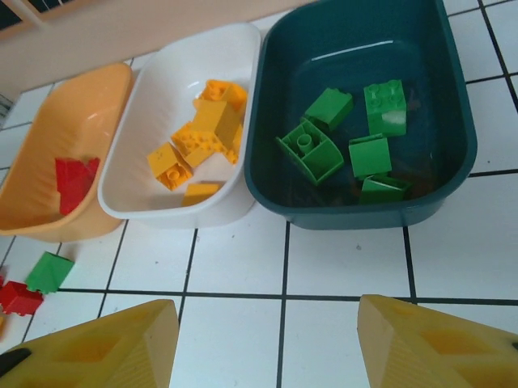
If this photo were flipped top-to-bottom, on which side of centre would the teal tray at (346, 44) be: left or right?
right
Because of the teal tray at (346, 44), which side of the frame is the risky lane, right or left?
right
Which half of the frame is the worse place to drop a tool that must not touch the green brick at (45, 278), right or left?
left
